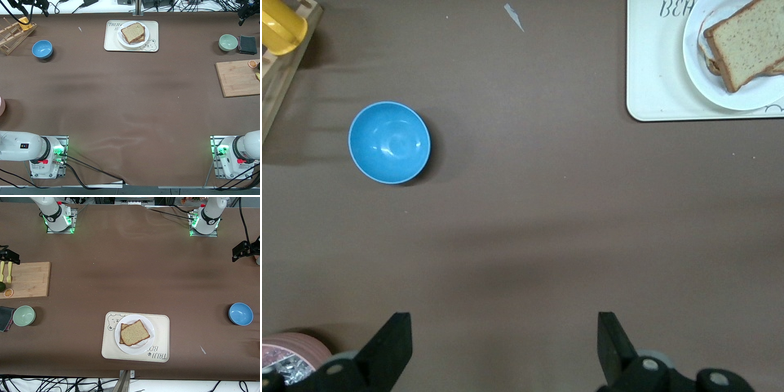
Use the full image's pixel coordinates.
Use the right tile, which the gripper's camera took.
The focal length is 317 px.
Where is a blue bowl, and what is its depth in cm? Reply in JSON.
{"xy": [390, 142], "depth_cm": 55.7}
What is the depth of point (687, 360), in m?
0.644
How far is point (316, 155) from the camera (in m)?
0.572
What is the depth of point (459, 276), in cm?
61.0
